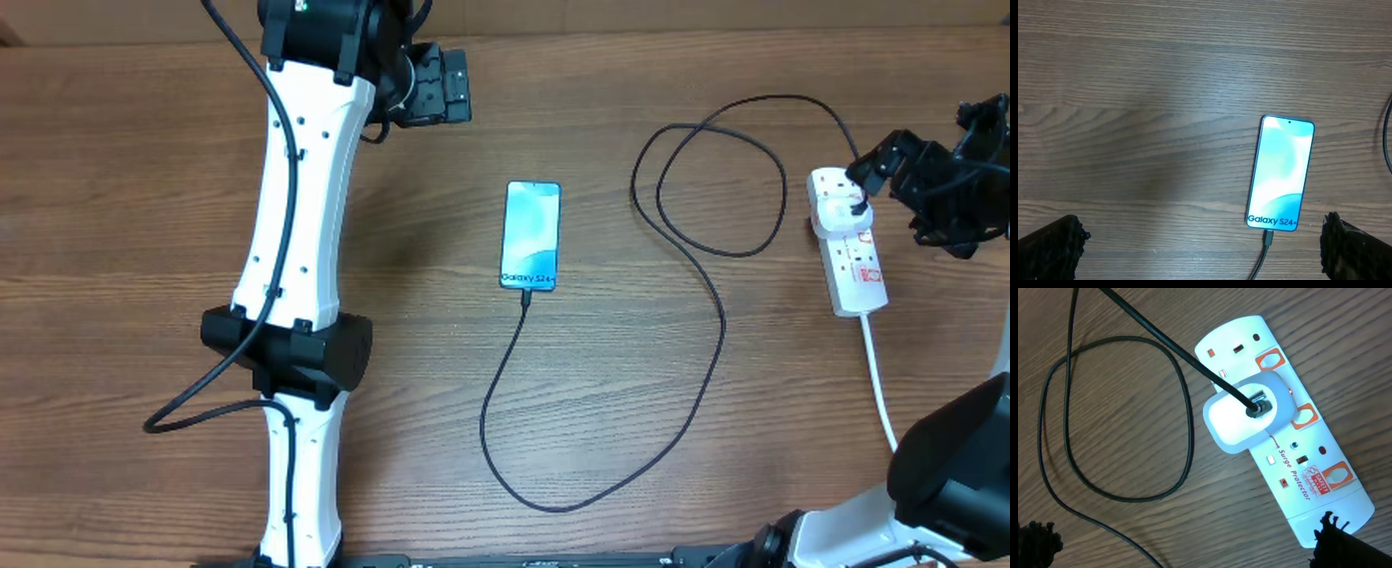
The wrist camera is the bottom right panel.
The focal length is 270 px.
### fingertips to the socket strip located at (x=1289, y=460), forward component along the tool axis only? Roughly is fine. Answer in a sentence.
Counting only the direction the gripper points, the socket strip located at (x=1289, y=460) is ahead of the jaw tips by 13 centimeters.

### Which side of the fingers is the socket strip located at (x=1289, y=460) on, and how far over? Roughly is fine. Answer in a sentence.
The side offset from the fingertips to the socket strip located at (x=1289, y=460) works out to 9 centimeters to the right.

